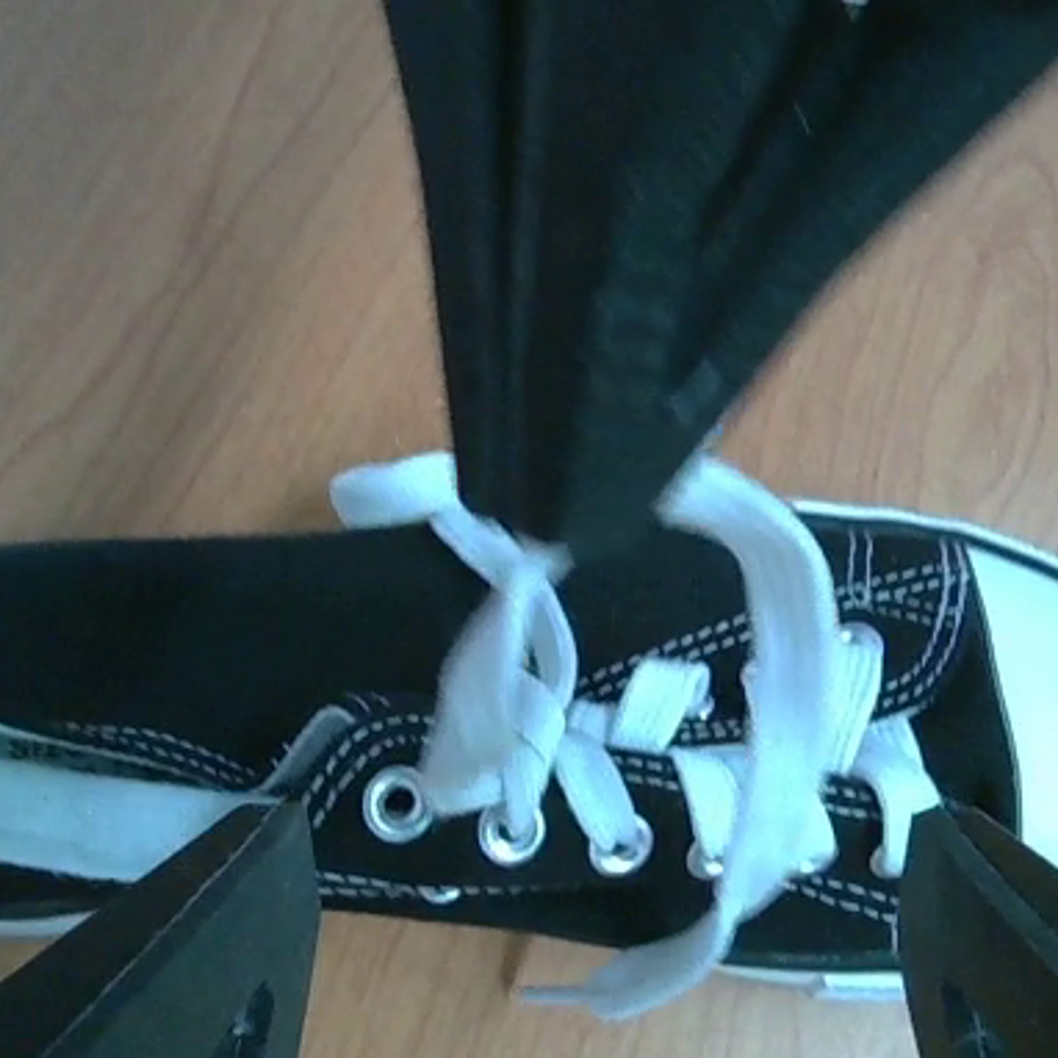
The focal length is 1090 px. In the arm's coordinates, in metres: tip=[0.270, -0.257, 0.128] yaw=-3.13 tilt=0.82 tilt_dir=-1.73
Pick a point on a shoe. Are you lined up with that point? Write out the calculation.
Shoe: pixel (677, 749)
Where the gripper would land if it went straight down: (527, 889)
Error right in the picture ≈ 0.023 m
Error up in the picture ≈ 0.021 m
Picture right, in the arm's axes = (cos(yaw), sin(yaw)) = (cos(-3.13), sin(-3.13)) = (-1.000, -0.012)
Picture up, in the arm's axes = (-sin(yaw), cos(yaw)) = (0.012, -1.000)
Move = error right × picture right + error up × picture up = 0.023 × (-1.000, -0.012) + 0.021 × (0.012, -1.000) = (-0.023, -0.021) m
Goal = tip + move = (0.270, -0.257) + (-0.023, -0.021) = (0.247, -0.278) m
Length of the move = √((-0.023)² + (-0.021)²) = 0.031 m
Lined up (within 0.02 m)? 0.031 ≥ 0.02, so no
